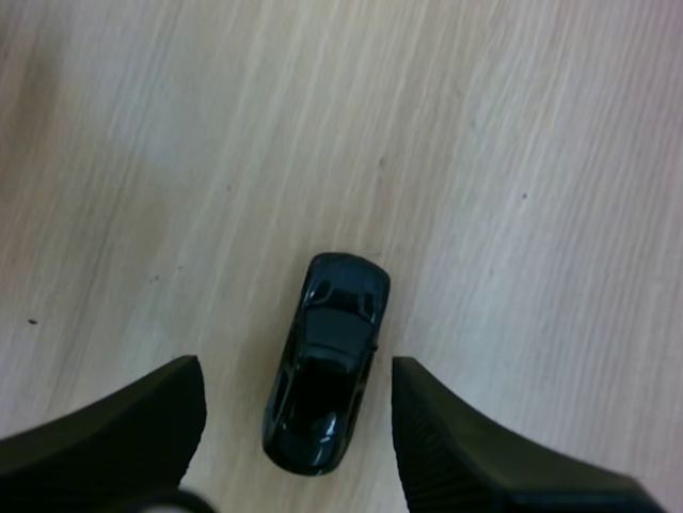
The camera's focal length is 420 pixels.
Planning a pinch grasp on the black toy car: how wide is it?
2.7 centimeters
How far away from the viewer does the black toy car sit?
12.2 centimeters
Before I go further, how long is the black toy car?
6.7 centimeters
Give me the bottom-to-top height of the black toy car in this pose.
2.0 centimeters
